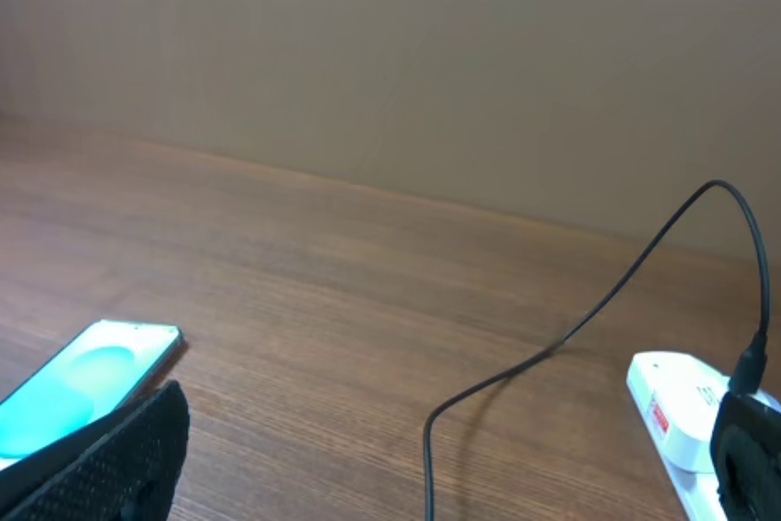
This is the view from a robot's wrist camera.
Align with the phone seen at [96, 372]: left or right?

Left

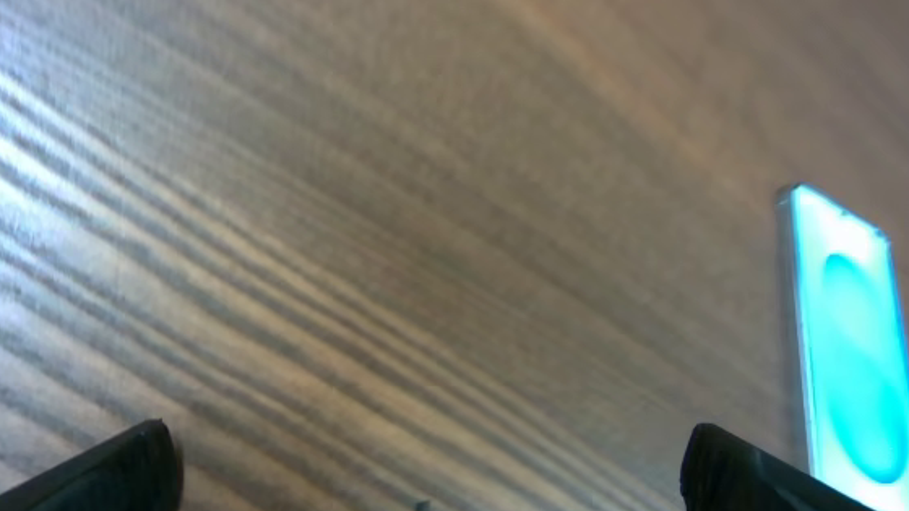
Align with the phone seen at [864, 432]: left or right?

Right

